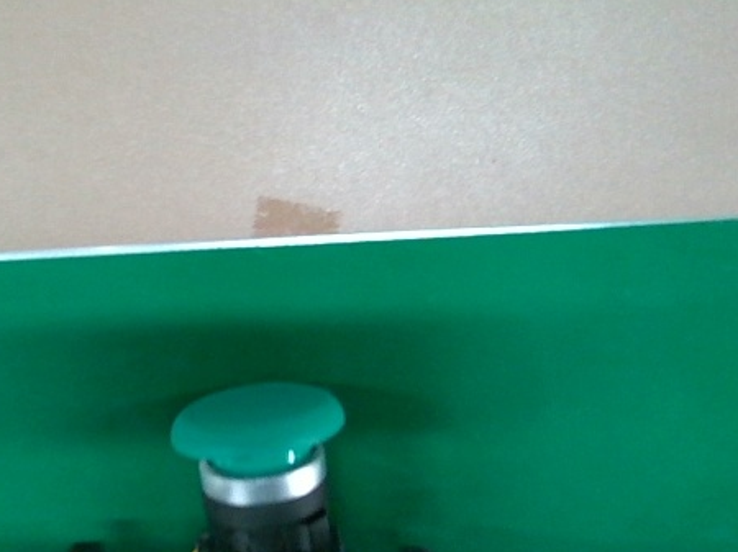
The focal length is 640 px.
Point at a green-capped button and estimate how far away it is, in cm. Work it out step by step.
Position in the image: (251, 429)
Endpoints: (172, 444), (343, 416)
Size in pixels = sqrt((343 - 172)^2 + (444 - 416)^2) = 173 px
Real size ≈ 4.1 cm
Depth = focal length * real size / size in pixels = 640 * 4.1 / 173 = 15.2 cm
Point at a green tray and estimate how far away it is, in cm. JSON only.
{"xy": [583, 408], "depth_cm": 15.2}
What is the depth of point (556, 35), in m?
0.20
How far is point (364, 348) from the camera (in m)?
0.15
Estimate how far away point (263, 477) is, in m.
0.14
